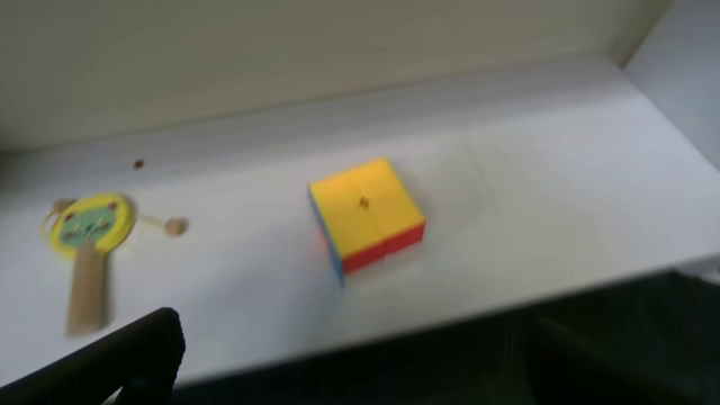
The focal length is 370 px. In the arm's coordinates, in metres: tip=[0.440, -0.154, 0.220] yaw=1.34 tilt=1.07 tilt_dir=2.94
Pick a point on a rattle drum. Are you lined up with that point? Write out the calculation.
Rattle drum: pixel (86, 243)
Going straight down, the gripper lands at: (369, 381)
Offset right in the image ≈ -0.189 m
Offset up in the image ≈ 0.078 m
Image right, in the arm's axes = (cos(yaw), sin(yaw)) = (cos(1.34), sin(1.34)) = (0.229, 0.973)
Image up, in the arm's axes = (-sin(yaw), cos(yaw)) = (-0.973, 0.229)
Move = offset right × image right + offset up × image up = -0.189 × (0.229, 0.973) + 0.078 × (-0.973, 0.229) = (-0.119, -0.166) m
Goal = tip + move = (0.440, -0.154) + (-0.119, -0.166) = (0.321, -0.320) m
Length of the move = √((-0.119)² + (-0.166)²) = 0.204 m
Lined up (within 0.02 m)? 0.204 ≥ 0.02, so no
